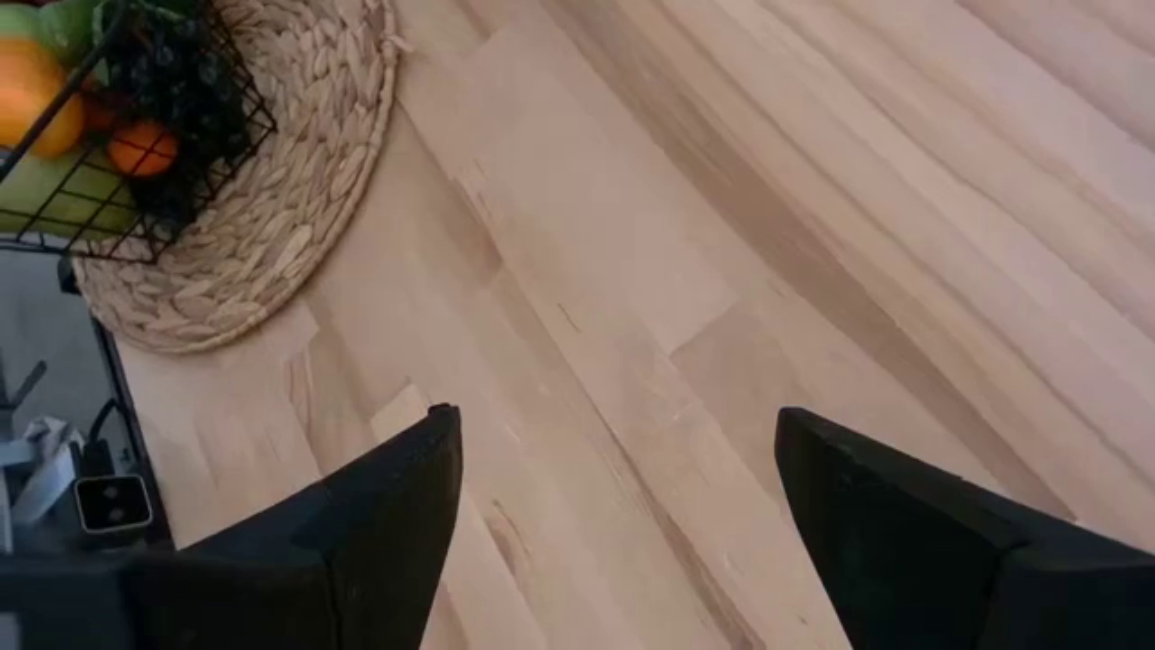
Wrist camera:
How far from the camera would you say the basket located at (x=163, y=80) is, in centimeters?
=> 36.3 cm.
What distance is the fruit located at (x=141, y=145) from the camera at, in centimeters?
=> 39.9 cm.
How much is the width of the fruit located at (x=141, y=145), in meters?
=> 0.043 m.
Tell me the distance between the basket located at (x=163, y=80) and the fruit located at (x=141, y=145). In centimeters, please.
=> 6.1 cm.
